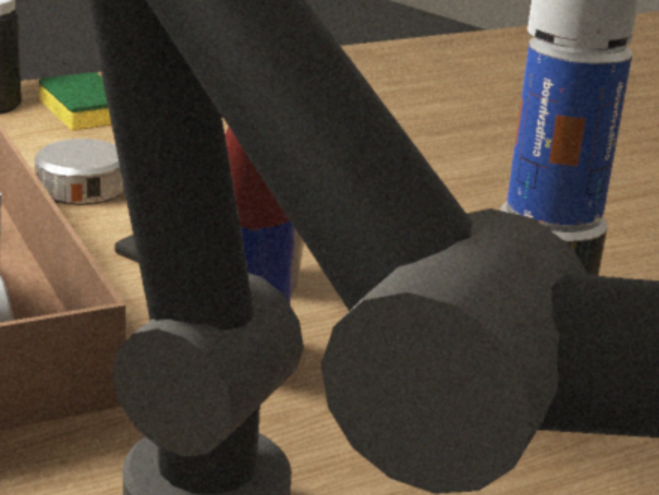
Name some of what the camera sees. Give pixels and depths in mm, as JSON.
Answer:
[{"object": "sponge", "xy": [77, 99], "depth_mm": 1243}, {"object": "can", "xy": [80, 171], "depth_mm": 1049}]

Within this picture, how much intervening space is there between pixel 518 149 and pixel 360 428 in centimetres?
44.0

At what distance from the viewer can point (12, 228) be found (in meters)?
1.003

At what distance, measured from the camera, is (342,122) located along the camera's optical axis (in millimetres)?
439

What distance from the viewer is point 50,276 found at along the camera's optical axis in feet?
2.999

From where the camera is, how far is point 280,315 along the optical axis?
2.121ft

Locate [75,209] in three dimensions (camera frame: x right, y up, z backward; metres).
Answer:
(-0.227, 0.034, -1.056)

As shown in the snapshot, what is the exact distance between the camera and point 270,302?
0.646 metres

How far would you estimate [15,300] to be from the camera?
89.1cm

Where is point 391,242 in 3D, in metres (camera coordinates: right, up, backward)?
(0.021, 0.002, -0.415)

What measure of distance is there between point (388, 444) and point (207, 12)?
0.187 metres

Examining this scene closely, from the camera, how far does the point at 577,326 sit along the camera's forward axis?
15.87 inches

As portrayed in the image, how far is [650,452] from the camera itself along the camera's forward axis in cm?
78.0
